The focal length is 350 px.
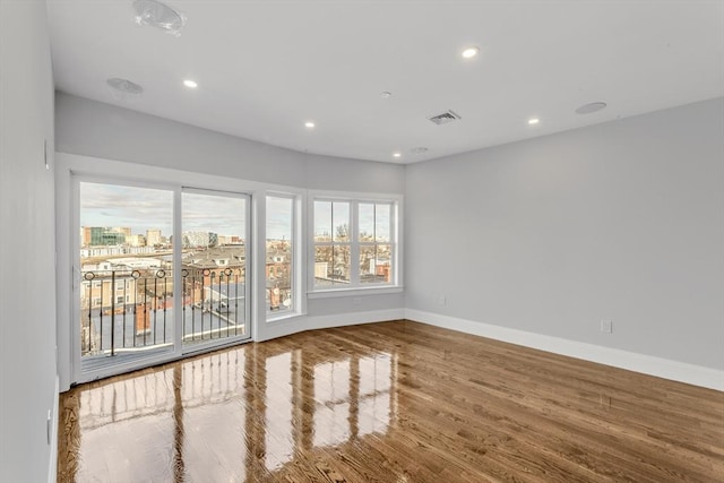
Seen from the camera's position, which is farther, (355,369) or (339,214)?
(339,214)

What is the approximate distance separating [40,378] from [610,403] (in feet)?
13.0

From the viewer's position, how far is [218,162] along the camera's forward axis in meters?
4.34

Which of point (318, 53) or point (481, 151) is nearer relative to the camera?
point (318, 53)

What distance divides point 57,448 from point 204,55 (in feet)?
9.37

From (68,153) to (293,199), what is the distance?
2700 millimetres

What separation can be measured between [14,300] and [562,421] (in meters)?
3.31

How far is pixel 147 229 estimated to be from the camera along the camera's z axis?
3875mm

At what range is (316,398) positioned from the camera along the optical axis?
10.0 ft

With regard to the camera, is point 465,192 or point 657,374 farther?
point 465,192

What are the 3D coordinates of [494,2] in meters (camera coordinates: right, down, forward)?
(0.76, -1.37, 2.01)

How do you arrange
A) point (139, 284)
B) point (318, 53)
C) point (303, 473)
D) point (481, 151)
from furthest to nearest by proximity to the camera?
1. point (481, 151)
2. point (139, 284)
3. point (318, 53)
4. point (303, 473)

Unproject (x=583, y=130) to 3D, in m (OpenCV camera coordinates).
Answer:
(2.64, -1.32, 4.18)

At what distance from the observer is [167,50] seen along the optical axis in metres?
2.50

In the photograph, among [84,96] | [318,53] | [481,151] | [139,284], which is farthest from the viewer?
[481,151]

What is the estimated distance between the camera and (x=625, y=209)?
3898mm

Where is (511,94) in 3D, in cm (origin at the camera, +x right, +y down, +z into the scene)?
(138, -135, 322)

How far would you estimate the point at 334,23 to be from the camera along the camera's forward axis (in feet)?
7.23

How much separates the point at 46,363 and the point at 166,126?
9.02ft

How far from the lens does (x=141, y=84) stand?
3.02 metres

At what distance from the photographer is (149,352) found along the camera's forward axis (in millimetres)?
3928

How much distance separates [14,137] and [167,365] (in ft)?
11.5

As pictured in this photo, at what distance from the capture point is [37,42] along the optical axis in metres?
1.58
